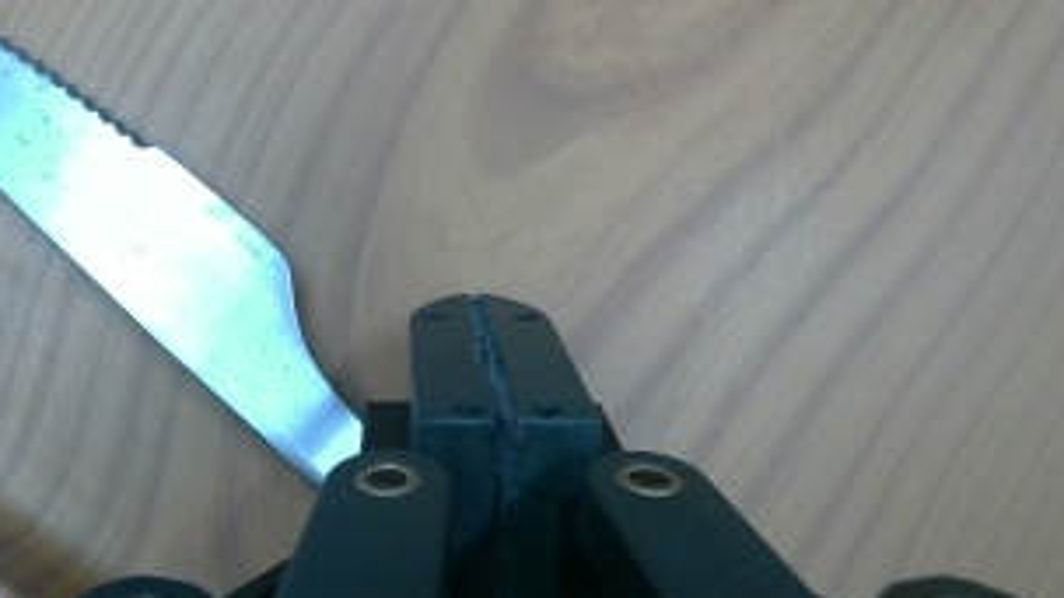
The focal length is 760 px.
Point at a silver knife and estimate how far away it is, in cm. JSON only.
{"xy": [169, 250], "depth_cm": 11.3}
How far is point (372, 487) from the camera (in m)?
0.075
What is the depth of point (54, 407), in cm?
11.1
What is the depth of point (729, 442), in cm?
11.4
